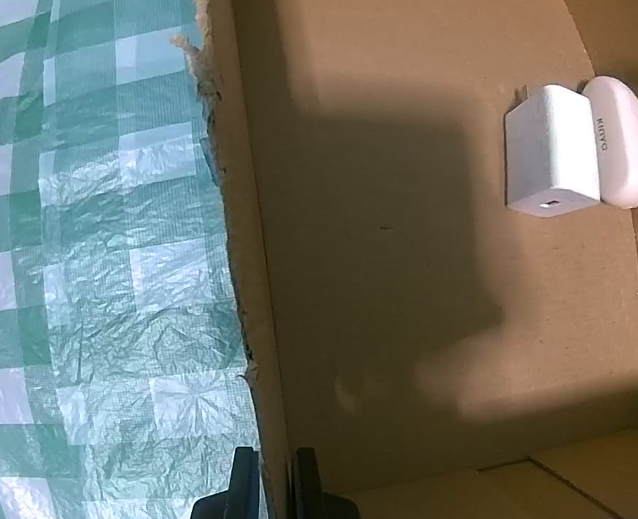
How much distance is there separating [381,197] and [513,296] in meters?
0.082

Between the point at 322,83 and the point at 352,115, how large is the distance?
0.073 feet

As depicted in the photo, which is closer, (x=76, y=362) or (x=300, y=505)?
(x=300, y=505)

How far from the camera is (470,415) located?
0.197 m

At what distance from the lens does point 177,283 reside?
0.629 feet

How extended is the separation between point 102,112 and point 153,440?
6.49 inches

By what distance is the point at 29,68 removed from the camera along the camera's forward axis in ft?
0.632

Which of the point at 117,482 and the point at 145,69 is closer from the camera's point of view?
the point at 117,482

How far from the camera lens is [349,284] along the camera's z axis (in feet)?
0.645

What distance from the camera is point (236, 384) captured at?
191mm

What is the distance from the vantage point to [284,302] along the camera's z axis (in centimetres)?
19.2

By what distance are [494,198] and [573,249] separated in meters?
0.056

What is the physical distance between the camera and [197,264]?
0.634 feet

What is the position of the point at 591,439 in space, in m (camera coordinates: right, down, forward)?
(0.161, 0.093, 0.202)

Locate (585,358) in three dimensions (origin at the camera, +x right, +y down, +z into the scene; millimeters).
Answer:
(150, 47, 208)

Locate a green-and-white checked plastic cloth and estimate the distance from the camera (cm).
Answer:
(101, 264), 18.8 cm

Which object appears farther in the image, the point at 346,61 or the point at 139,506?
the point at 346,61

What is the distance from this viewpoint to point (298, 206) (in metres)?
0.198
